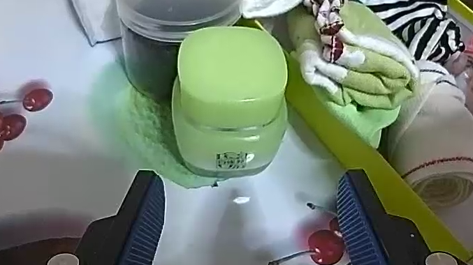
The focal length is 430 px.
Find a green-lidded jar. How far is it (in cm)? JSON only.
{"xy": [228, 94], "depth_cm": 17.3}
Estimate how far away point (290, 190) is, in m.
0.210
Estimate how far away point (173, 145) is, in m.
0.222
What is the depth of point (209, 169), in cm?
19.8
